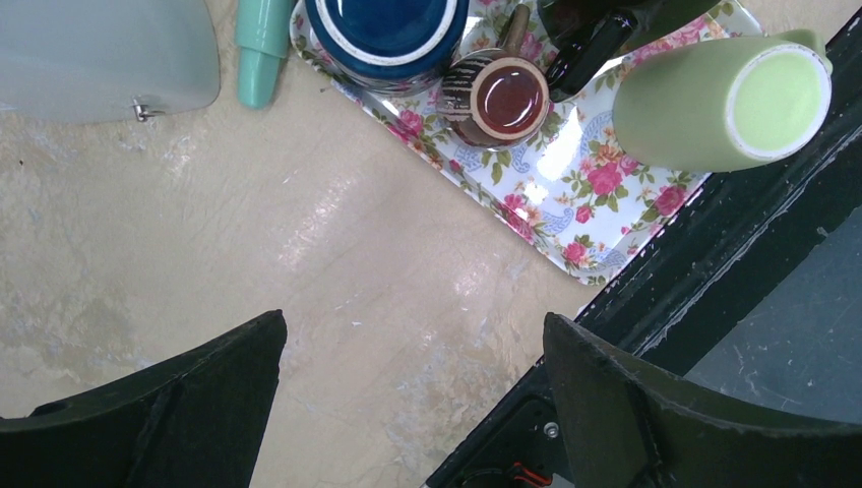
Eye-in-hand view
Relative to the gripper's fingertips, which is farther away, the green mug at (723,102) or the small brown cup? green mug
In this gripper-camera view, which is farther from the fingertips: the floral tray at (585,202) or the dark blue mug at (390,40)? floral tray
